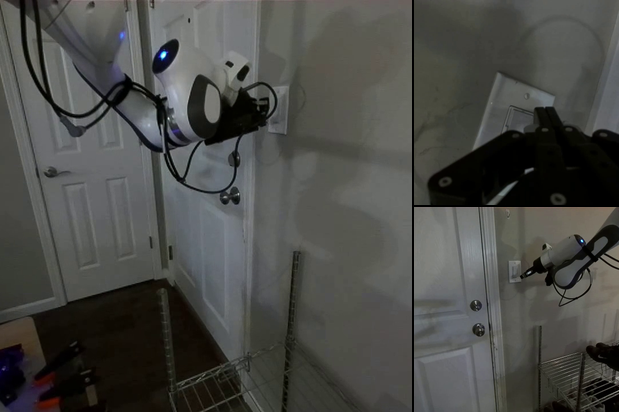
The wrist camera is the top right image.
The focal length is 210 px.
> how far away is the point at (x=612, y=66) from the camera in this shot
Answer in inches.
roughly 12 in
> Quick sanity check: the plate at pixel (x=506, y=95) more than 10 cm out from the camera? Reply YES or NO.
YES
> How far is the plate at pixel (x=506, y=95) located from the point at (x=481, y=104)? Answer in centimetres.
roughly 3 cm
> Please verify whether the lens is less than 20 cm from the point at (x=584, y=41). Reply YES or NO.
NO
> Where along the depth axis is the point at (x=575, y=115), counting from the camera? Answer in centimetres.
roughly 27 cm
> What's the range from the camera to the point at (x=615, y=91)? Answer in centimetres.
roughly 30 cm
